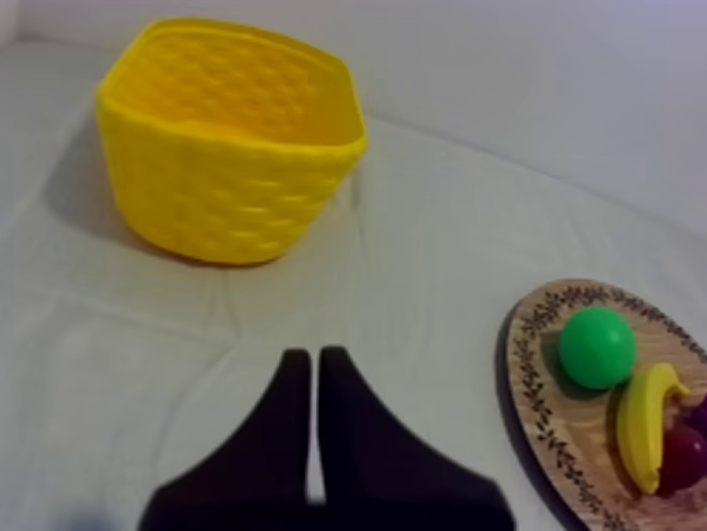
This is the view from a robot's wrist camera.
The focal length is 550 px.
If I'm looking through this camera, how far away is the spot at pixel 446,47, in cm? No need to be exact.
I'd estimate 64 centimeters.

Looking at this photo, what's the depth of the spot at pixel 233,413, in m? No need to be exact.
Somewhere near 0.32 meters.

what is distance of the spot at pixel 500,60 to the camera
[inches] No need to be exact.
Looks like 26 inches.

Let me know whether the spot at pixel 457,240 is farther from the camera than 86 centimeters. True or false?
False

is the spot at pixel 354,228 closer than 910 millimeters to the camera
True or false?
True

